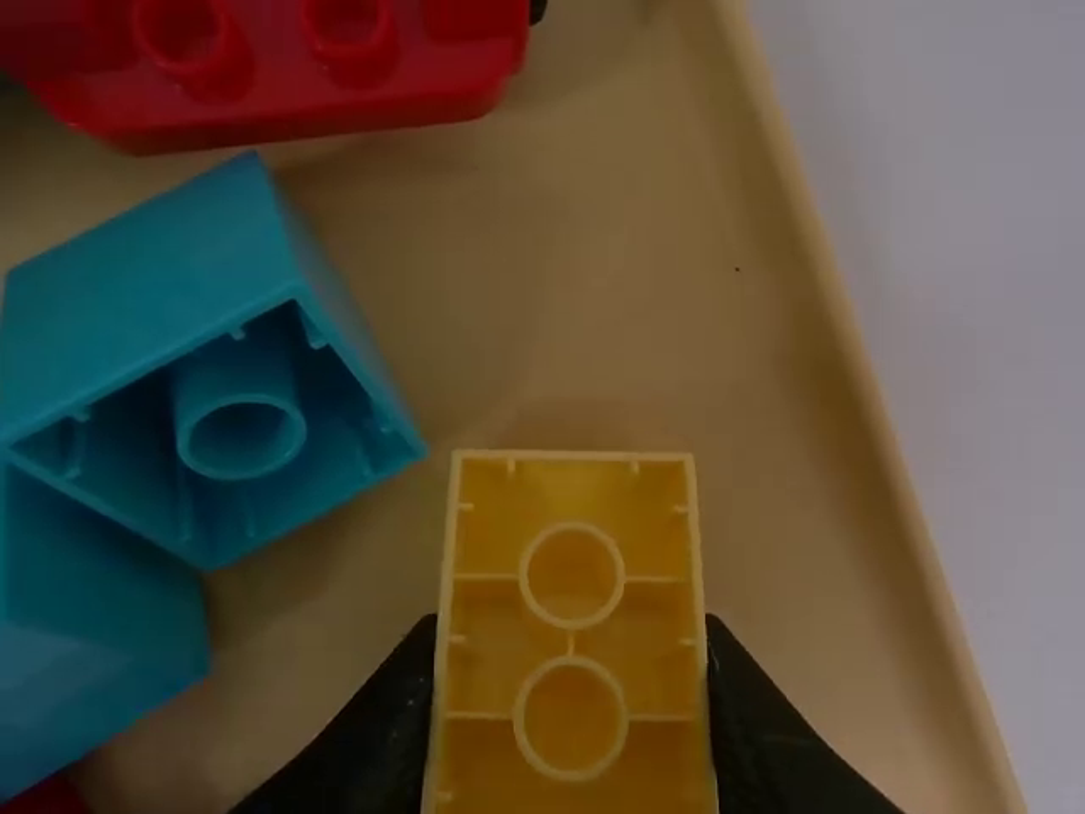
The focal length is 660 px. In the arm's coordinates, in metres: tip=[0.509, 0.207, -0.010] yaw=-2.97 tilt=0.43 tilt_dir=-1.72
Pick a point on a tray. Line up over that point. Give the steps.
Tray: at (848, 358)
Spot straight below the gripper: (560, 653)
Offset right in the image ≈ 0.046 m
Offset up in the image ≈ 0.042 m
Image right, in the arm's axes = (cos(yaw), sin(yaw)) = (cos(-2.97), sin(-2.97)) = (-0.985, -0.171)
Image up, in the arm's axes = (-sin(yaw), cos(yaw)) = (0.171, -0.985)
Move = offset right × image right + offset up × image up = 0.046 × (-0.985, -0.171) + 0.042 × (0.171, -0.985) = (-0.038, -0.049) m
Target = tip + move = (0.509, 0.207) + (-0.038, -0.049) = (0.471, 0.158) m
Length of the move = √((-0.038)² + (-0.049)²) = 0.062 m
Lined up already (within 0.02 m)? 0.062 ≥ 0.02, so no
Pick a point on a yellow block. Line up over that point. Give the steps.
Yellow block: at (570, 631)
Spot straight below the gripper: (560, 653)
Offset right in the image ≈ 0.000 m
Offset up in the image ≈ 0.009 m
Image right, in the arm's axes = (cos(yaw), sin(yaw)) = (cos(-2.97), sin(-2.97)) = (-0.985, -0.171)
Image up, in the arm's axes = (-sin(yaw), cos(yaw)) = (0.171, -0.985)
Move = offset right × image right + offset up × image up = 0.000 × (-0.985, -0.171) + 0.009 × (0.171, -0.985) = (0.002, -0.009) m
Target = tip + move = (0.509, 0.207) + (0.002, -0.009) = (0.511, 0.198) m
Length of the move = √(0.002² + (-0.009)²) = 0.009 m
Lined up already (within 0.02 m)? 0.009 < 0.02, so yes
